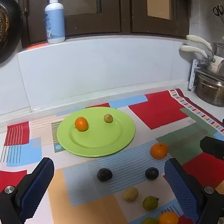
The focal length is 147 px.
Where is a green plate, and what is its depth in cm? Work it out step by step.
Position in the image: (96, 140)
Opposite edges: (56, 133), (135, 130)
Size in pixels = sqrt((135 - 56)^2 + (133 - 130)^2) = 79 px
Actual size ≈ 21.7 cm
Distance = focal length * actual size / size in pixels = 147 * 21.7 / 79 = 40.4 cm
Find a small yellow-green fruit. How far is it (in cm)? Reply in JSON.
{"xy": [108, 117], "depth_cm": 43.9}
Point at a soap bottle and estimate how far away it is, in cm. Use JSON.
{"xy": [54, 20], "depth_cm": 34.1}
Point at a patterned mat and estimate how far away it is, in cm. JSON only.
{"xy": [86, 214], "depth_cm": 22.3}
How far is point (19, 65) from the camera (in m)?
0.363
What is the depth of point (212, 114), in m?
0.482
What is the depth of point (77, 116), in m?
0.463
